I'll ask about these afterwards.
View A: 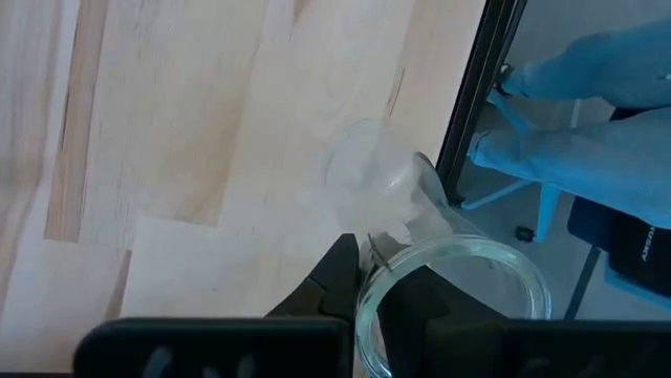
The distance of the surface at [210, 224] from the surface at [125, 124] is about 2.9 in.
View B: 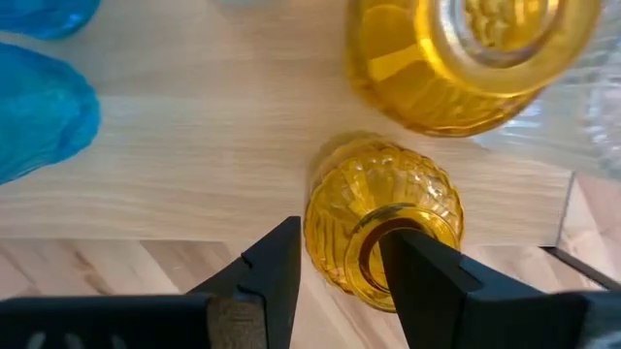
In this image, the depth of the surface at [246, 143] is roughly 7.1 in.
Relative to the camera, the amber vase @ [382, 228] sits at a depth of 4.0 in.
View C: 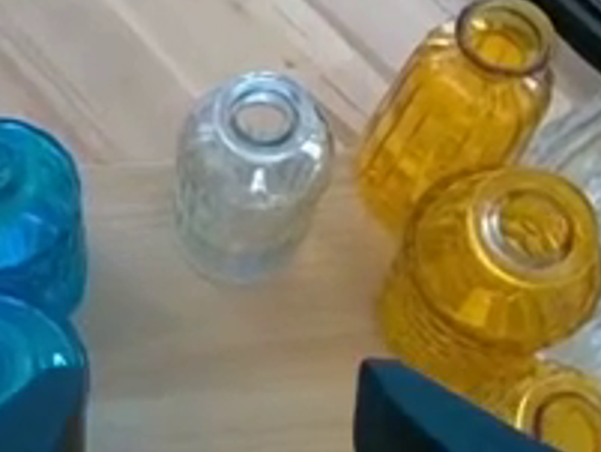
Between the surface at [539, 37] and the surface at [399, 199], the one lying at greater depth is the surface at [399, 199].
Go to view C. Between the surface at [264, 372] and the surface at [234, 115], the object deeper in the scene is the surface at [264, 372].
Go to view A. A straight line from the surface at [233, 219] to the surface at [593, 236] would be 35.4 in long.
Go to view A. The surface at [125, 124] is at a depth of 7.3 in.
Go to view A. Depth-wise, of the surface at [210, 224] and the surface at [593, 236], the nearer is the surface at [210, 224].
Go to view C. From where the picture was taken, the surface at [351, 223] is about 17.7 in away.
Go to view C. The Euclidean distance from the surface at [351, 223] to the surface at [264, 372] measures 3.2 in.
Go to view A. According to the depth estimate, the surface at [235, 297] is 8.9 in from the camera.
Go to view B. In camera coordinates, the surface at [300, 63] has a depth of 6.7 in.
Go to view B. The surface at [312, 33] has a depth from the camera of 6.6 in.
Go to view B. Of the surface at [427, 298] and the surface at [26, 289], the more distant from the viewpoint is the surface at [26, 289].
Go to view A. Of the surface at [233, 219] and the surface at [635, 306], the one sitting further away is the surface at [635, 306].
